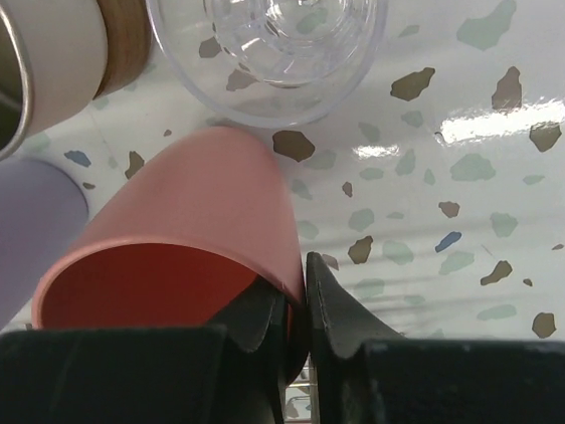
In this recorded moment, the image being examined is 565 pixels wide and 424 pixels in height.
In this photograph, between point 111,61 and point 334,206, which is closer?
point 111,61

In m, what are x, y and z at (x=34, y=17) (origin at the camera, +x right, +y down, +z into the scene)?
(-0.070, -0.055, 0.114)

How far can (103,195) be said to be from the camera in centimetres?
24.1

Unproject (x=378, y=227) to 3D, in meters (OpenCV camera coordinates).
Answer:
(0.051, 0.008, 0.209)

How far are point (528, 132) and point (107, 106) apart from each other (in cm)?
20.3

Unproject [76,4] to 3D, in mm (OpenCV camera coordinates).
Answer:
(-67, -68, 132)

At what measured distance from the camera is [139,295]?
151 mm

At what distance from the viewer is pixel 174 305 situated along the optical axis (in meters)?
0.158

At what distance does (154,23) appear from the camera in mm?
174

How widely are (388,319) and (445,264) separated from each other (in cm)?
5.3

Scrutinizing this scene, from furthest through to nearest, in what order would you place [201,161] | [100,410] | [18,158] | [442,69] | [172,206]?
[18,158], [442,69], [201,161], [172,206], [100,410]

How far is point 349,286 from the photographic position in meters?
0.234

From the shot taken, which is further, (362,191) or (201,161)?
(362,191)

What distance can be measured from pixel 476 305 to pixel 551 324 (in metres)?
0.043

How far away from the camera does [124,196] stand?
121mm

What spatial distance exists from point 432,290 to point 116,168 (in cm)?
19.3

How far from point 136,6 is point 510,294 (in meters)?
0.232

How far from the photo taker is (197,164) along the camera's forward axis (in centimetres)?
13.7

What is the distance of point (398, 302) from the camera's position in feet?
0.760

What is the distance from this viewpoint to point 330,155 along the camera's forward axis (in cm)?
19.4

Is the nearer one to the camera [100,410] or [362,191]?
[100,410]

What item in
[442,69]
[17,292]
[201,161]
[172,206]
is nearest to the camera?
[172,206]

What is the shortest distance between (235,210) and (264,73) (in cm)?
8.9
